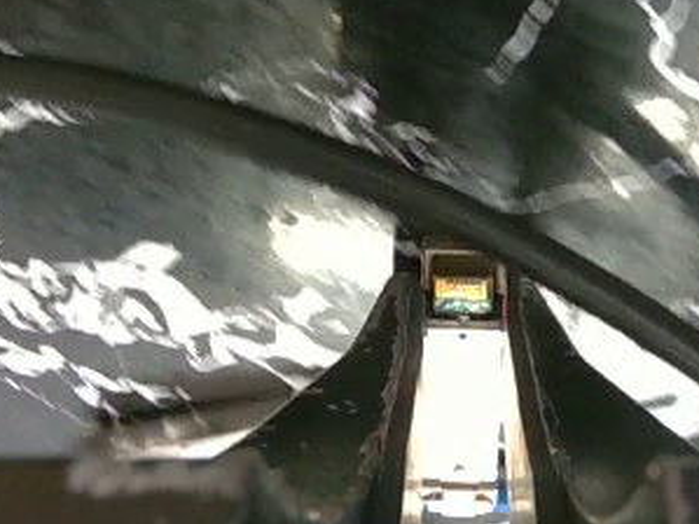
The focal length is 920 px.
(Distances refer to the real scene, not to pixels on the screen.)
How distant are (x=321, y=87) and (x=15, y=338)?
7.9 centimetres

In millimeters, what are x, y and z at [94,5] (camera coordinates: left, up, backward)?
(34, 35, -127)

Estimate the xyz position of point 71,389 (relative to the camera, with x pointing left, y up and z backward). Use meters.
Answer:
(0.050, -0.023, -0.180)

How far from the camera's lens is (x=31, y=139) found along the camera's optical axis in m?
0.14

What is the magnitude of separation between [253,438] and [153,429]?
10.3cm

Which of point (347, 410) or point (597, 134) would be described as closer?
point (347, 410)

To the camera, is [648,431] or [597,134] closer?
[648,431]

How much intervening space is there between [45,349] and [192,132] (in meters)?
0.06

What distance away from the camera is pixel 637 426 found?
84 millimetres

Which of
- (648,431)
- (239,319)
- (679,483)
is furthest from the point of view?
(239,319)

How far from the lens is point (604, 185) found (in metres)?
0.14

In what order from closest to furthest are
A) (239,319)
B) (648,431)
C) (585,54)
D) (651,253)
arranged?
1. (648,431)
2. (585,54)
3. (651,253)
4. (239,319)

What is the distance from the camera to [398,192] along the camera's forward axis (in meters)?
0.13

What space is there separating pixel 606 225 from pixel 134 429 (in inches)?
3.94

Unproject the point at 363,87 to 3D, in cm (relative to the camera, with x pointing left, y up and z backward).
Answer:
(-0.2, 2.5, -12.9)

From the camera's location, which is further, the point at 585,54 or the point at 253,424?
the point at 253,424

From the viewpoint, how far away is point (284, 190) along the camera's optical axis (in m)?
0.14

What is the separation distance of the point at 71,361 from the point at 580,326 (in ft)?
0.30

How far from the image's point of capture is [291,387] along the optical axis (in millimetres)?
173

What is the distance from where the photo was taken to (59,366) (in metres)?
0.18

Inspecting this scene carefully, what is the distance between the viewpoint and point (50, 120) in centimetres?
14.1

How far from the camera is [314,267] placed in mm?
153

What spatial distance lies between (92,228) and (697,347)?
0.327 ft
